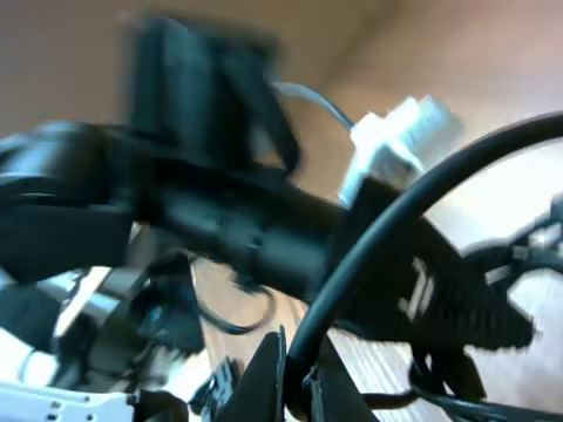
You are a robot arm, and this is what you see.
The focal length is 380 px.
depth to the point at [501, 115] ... 412 millimetres
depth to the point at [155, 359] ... 2686 millimetres
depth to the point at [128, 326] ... 2529 millimetres
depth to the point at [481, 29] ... 507 millimetres
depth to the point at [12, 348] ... 2322 millimetres
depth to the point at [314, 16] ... 769 millimetres
